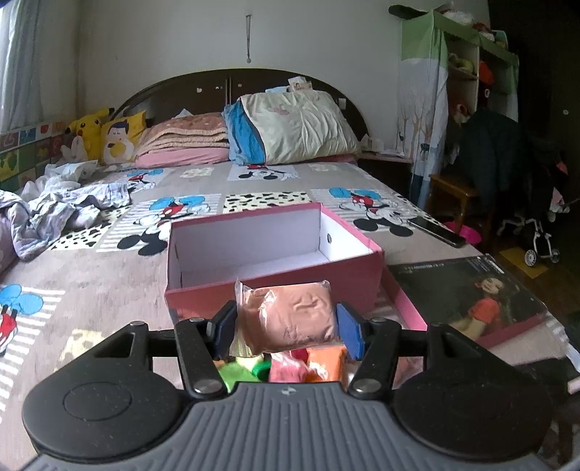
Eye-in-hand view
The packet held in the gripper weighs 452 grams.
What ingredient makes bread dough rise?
Yeast

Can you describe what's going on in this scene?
A black two-fingered gripper is holding a clear packet of something brownish-orange over a bed with a cartoon-print cover. An open box sits on the bed with colourful packets in front of it, and there are folded blankets, pillows and yellow toys near the headboard. A shelf with a curtain stands in the back right corner.

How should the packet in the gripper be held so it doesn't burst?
Grip it gently by its sides, with just enough pressure to keep it from slipping.

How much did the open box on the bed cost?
I can't tell from the photo.

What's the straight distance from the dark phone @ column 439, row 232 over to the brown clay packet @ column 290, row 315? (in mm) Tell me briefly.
It's about 640 millimetres.

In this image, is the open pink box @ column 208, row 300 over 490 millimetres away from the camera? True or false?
False

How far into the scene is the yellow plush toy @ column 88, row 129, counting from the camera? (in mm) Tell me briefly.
The depth is 1356 millimetres.

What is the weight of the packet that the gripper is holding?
452 grams

